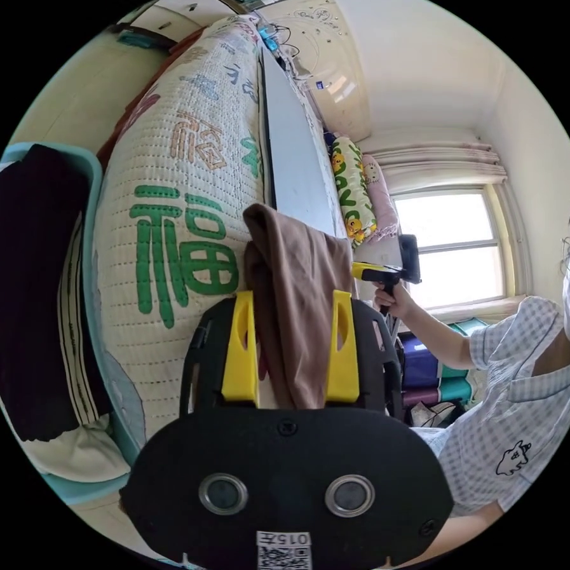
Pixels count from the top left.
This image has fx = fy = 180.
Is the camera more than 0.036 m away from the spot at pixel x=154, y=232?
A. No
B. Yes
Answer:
B
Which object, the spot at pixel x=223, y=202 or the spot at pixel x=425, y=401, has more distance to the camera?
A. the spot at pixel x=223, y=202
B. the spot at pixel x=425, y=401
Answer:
B
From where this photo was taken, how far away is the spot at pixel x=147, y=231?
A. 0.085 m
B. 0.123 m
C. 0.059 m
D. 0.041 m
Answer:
A
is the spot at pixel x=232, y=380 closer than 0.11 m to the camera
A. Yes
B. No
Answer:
A
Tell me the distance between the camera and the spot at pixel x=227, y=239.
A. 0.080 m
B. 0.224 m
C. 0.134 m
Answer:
C
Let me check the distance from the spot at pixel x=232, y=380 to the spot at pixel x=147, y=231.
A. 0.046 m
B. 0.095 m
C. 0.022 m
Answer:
B
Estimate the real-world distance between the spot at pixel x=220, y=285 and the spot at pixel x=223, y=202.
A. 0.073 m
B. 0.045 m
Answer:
A
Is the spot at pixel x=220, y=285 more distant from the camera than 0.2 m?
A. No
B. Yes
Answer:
A
